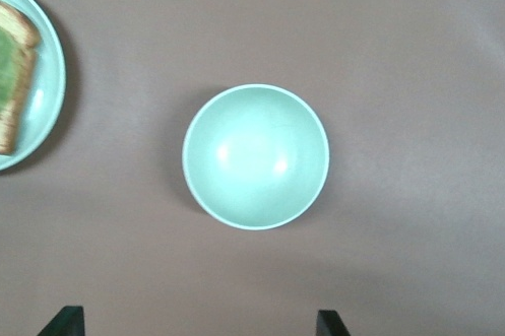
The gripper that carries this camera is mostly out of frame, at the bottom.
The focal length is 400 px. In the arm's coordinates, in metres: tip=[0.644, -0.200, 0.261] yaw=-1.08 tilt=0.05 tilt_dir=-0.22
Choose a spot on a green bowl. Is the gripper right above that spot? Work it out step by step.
Green bowl: pixel (255, 152)
Where the gripper would land: (209, 227)
Error right in the picture ≈ 0.050 m
Error up in the picture ≈ 0.078 m
Picture right, in the arm's axes = (cos(yaw), sin(yaw)) = (cos(-1.08), sin(-1.08)) = (0.471, -0.882)
Picture up, in the arm's axes = (-sin(yaw), cos(yaw)) = (0.882, 0.471)
Move = error right × picture right + error up × picture up = 0.050 × (0.471, -0.882) + 0.078 × (0.882, 0.471) = (0.092, -0.007) m
New position = tip + move = (0.644, -0.200) + (0.092, -0.007) = (0.736, -0.207) m
Distance to move = √(0.092² + (-0.007)²) = 0.092 m
Lined up (within 0.02 m)? 0.092 ≥ 0.02, so no
